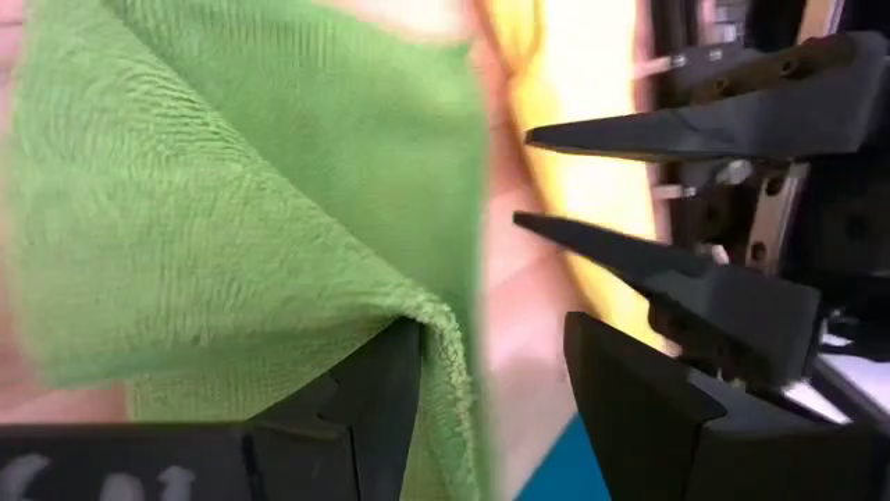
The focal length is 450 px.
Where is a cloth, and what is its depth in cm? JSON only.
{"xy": [181, 298], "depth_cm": 10.9}
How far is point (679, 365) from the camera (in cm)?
7.6
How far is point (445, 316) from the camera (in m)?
0.098
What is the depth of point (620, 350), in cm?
8.2
